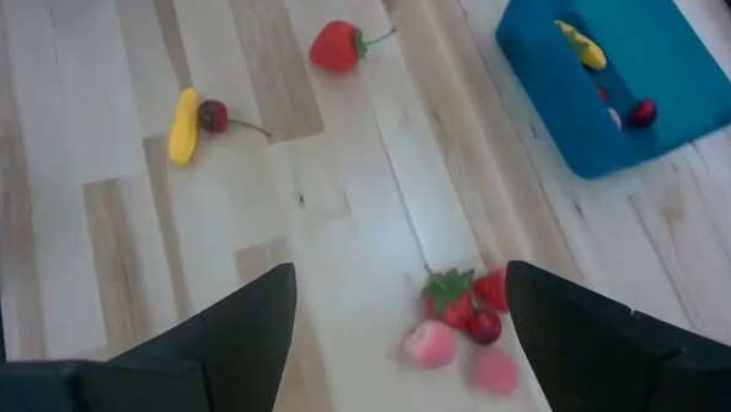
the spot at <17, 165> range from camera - 26.8 centimeters
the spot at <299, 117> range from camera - 31.5 centimeters
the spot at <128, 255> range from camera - 26.3 centimeters
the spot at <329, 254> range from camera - 28.7 centimeters
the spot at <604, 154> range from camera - 30.8 centimeters
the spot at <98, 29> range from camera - 30.8 centimeters
